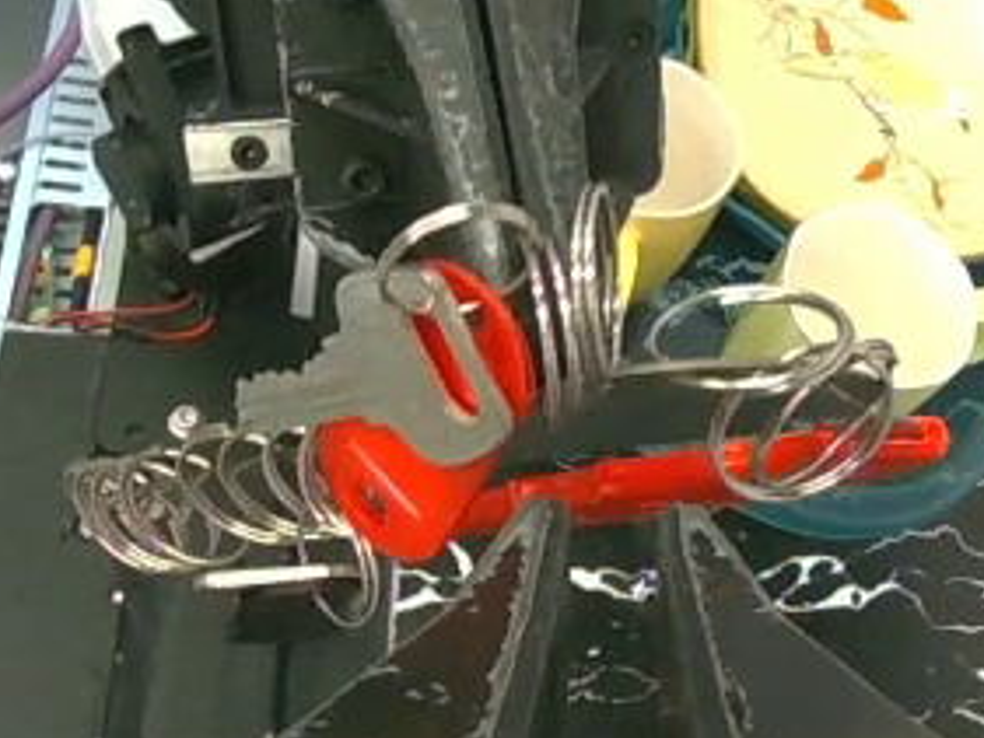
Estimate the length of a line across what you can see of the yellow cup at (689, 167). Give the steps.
True span ≈ 8.8 cm
Endpoints: (661, 286), (710, 82)
Span in the image = √((710 − 661)² + (286 − 82)²) = 210 px
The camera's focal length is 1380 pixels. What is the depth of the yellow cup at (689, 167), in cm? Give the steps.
Depth = focal length × true span ÷ span in the image = 1380 × 8.8 ÷ 210 = 57.8 cm
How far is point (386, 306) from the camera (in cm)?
15.5
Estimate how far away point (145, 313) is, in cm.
55.6
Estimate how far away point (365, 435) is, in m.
0.166
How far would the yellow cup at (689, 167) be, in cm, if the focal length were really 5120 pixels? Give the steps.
Depth = focal length × true span ÷ span in the image = 5120 × 8.8 ÷ 210 = 214.6 cm
